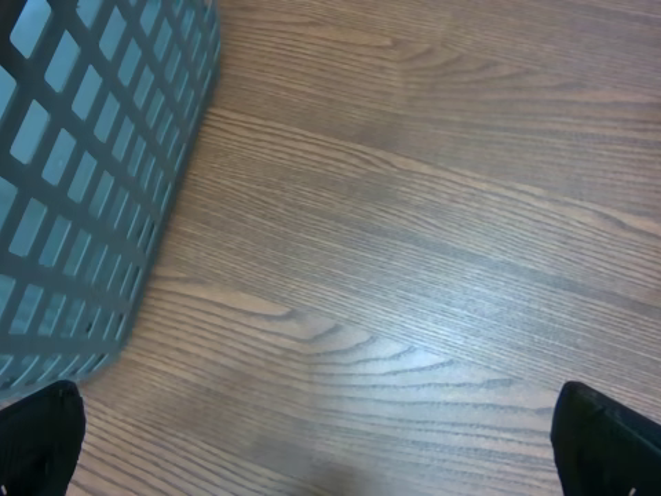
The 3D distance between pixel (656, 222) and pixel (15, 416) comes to 18 inches.
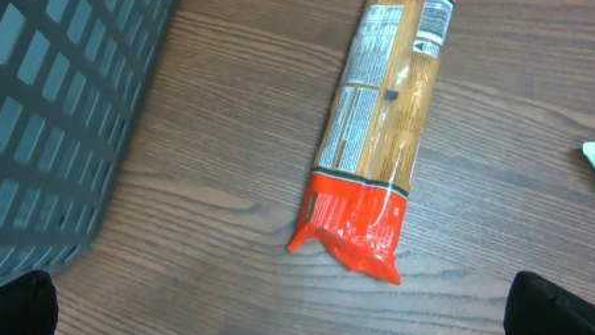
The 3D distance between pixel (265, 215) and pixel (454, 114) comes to 7 inches.
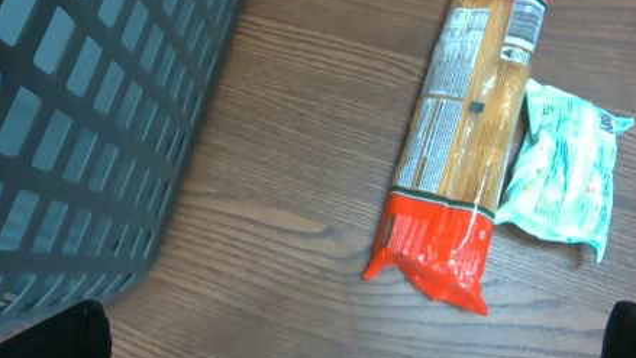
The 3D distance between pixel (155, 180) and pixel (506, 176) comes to 10 inches.
